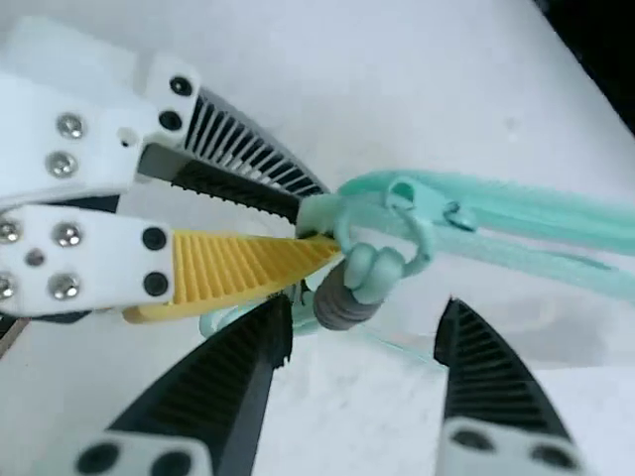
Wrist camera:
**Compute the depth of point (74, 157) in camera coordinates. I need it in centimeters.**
9.8cm

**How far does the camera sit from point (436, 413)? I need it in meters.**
0.297m

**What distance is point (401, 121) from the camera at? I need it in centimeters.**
35.7cm

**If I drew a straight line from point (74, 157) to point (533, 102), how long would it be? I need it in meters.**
0.392m

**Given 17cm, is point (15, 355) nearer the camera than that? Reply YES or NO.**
NO

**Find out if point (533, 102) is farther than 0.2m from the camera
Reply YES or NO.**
YES

